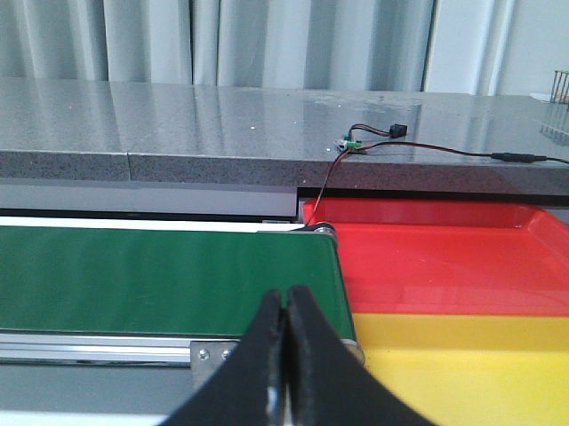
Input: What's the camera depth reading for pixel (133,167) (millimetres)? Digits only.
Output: 568
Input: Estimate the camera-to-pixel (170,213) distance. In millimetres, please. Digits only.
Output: 613
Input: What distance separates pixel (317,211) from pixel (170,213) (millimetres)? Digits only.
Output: 206
